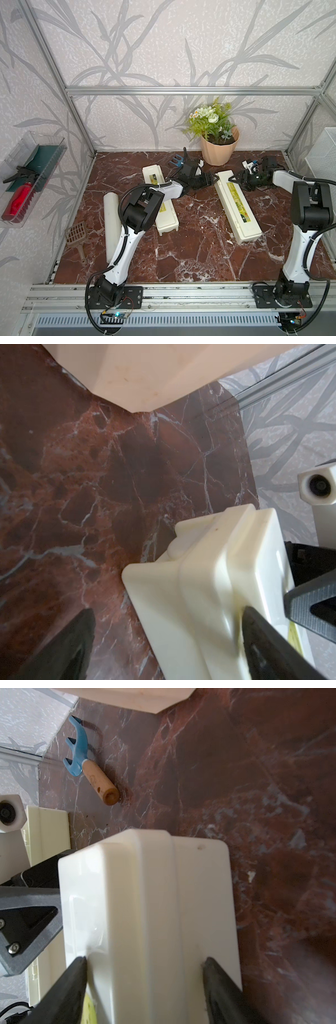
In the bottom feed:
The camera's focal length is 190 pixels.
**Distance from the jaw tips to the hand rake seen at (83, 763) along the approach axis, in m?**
0.224

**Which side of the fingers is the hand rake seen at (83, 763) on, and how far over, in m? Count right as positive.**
-0.084

